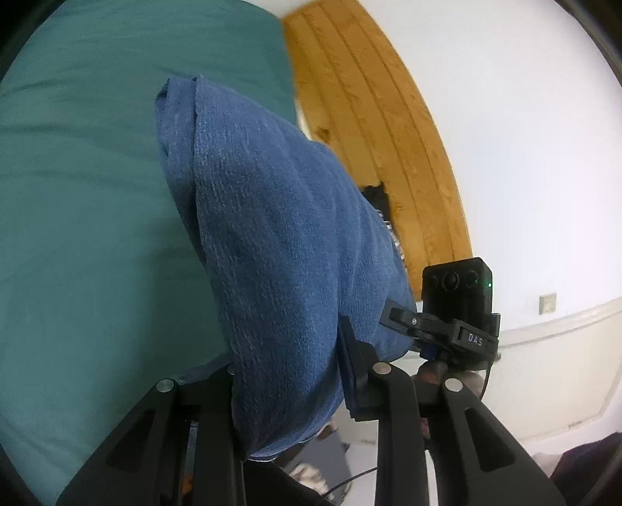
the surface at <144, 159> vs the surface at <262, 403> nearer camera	surface at <262, 403>
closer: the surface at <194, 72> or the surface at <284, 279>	surface at <284, 279>
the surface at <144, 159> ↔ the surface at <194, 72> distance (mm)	340
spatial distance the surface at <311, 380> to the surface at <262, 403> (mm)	20
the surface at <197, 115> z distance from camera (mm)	67
